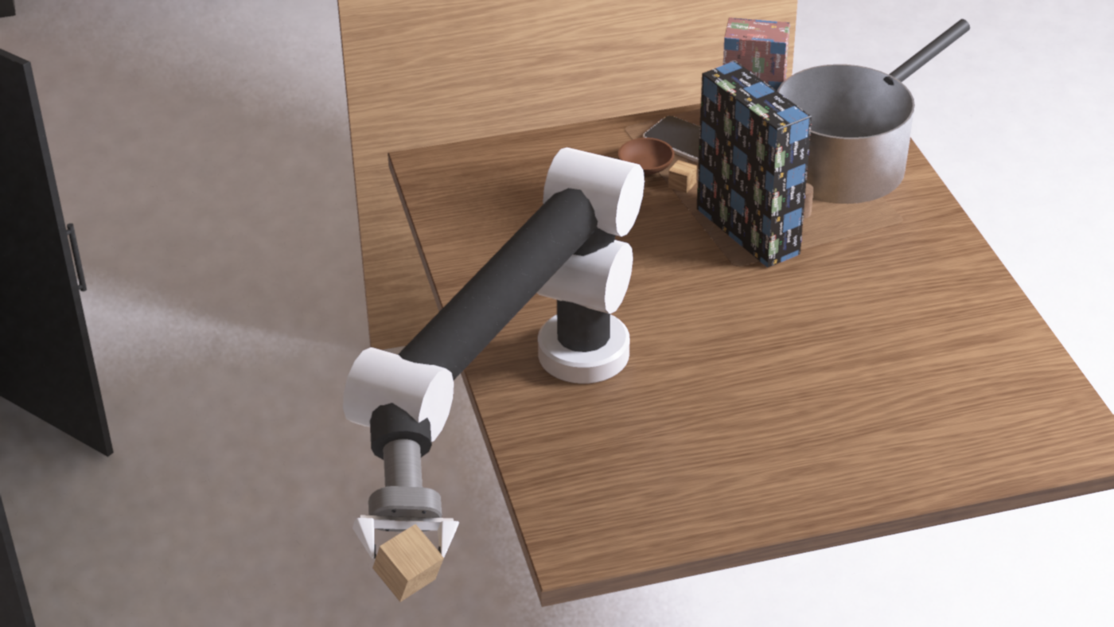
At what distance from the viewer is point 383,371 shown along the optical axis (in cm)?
225.3

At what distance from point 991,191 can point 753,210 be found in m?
1.444

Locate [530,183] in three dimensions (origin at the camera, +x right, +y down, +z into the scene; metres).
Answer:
(-0.039, -0.192, 2.877)

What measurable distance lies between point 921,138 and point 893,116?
126.7 centimetres

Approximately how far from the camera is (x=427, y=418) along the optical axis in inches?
88.72

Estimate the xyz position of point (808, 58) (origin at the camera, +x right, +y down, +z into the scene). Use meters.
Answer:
(0.568, -0.575, 4.394)

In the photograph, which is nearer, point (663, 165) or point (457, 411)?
point (663, 165)

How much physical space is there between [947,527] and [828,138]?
0.819 metres

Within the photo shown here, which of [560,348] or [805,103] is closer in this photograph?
[560,348]

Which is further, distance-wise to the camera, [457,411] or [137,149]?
[137,149]

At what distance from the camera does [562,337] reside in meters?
2.522

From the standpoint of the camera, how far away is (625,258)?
8.095 ft

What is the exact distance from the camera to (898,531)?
234.2 centimetres

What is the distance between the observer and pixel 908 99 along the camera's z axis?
9.342 ft

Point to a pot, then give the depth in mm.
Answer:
(859, 114), 2945 mm

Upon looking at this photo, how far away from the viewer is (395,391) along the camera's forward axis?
2.239 meters

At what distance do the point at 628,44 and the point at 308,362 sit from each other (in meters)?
0.838

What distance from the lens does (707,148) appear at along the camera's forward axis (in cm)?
273.1

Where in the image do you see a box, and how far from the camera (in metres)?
(753, 162), 2.642 metres
